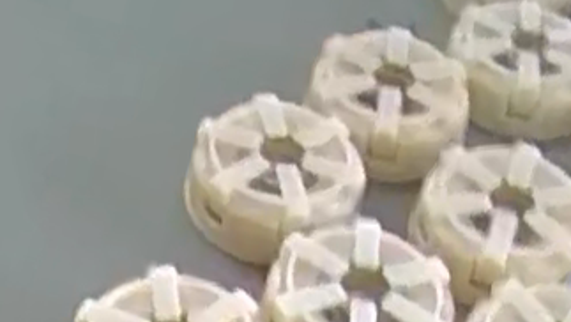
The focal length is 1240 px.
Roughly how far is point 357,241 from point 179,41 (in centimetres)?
36.5

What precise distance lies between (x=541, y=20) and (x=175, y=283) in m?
0.199

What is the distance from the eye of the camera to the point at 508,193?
43.2 centimetres

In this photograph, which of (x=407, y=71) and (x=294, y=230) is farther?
(x=407, y=71)

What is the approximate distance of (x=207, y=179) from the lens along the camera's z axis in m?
0.422

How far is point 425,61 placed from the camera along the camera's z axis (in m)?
0.469

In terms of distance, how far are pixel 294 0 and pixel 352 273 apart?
0.792 feet

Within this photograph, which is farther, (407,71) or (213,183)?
(407,71)

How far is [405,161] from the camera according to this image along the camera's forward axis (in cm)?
45.6

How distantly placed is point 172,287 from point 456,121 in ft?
0.437

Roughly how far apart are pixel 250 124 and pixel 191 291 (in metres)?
0.074

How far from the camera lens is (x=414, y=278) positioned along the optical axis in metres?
0.399

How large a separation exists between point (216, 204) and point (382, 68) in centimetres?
8.8

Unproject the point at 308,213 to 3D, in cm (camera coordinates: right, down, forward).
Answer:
(0.8, 1.8, 42.0)

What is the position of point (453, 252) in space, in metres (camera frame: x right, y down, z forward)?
(0.057, 0.031, 0.422)

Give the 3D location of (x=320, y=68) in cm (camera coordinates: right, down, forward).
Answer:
(1.3, -3.5, 46.9)

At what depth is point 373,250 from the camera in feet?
1.326

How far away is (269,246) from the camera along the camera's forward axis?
1.363 ft

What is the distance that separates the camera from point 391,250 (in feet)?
1.334

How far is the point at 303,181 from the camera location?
428mm
